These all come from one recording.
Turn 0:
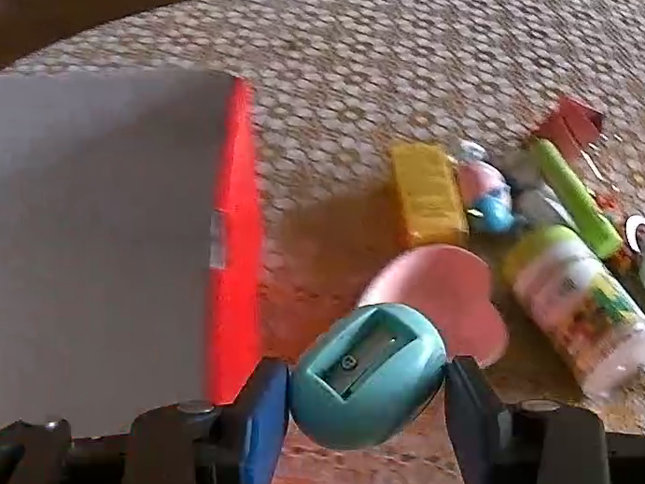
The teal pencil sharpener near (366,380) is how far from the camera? 14.5 cm
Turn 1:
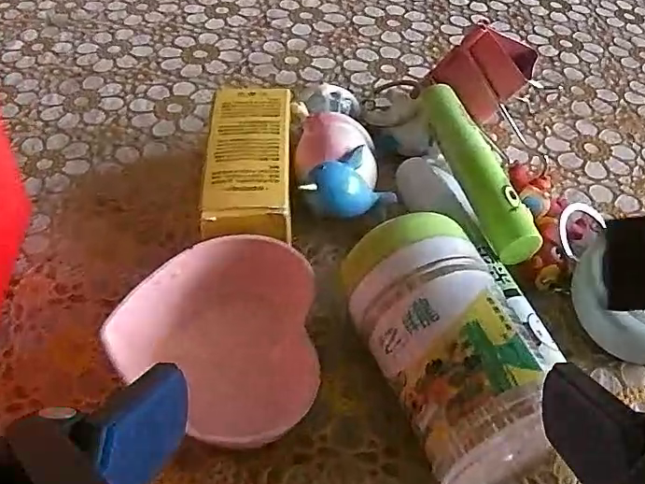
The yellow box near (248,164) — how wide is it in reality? 3.1 cm
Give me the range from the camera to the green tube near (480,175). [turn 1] 25.1 cm
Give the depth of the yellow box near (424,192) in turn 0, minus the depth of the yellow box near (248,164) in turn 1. 12.9 cm
